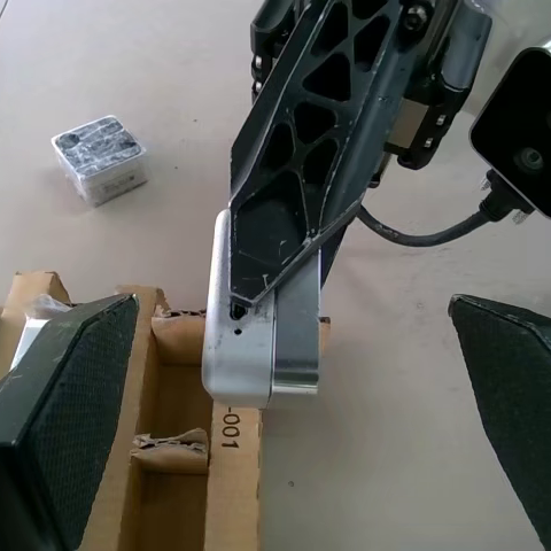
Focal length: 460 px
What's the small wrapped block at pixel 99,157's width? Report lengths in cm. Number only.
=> 4.3
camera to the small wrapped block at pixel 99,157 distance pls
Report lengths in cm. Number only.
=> 24.9
